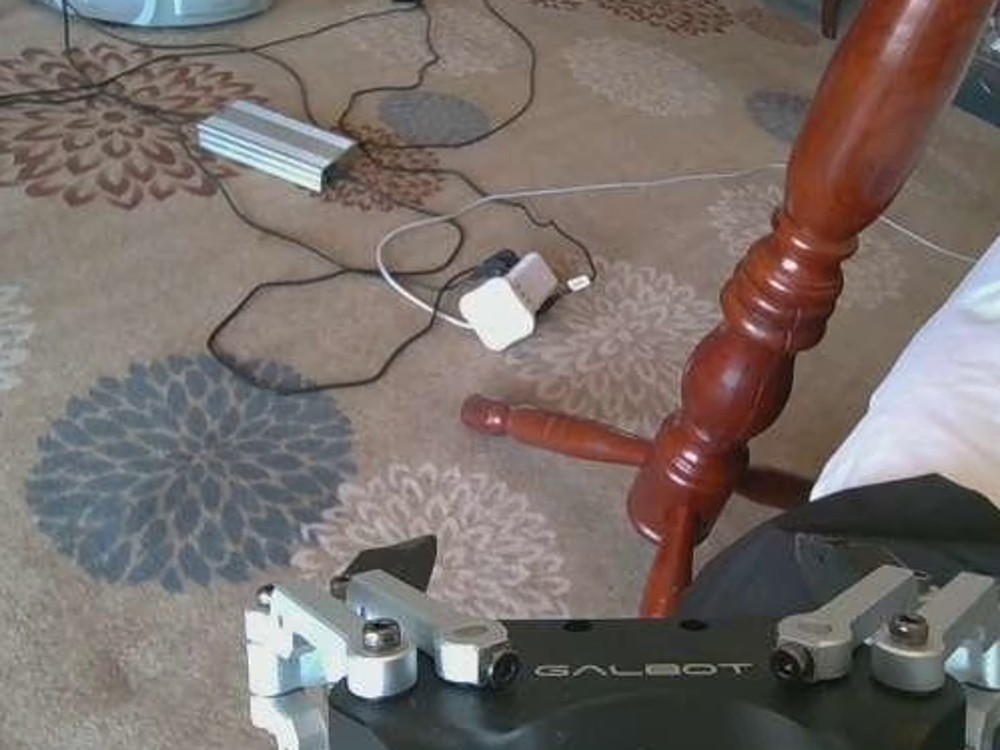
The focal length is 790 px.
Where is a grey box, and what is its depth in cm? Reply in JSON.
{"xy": [283, 147], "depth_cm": 143.3}
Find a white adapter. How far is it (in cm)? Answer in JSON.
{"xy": [504, 303], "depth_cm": 119.4}
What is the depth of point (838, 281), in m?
0.70
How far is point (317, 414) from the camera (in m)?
1.09
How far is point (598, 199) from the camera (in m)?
1.65
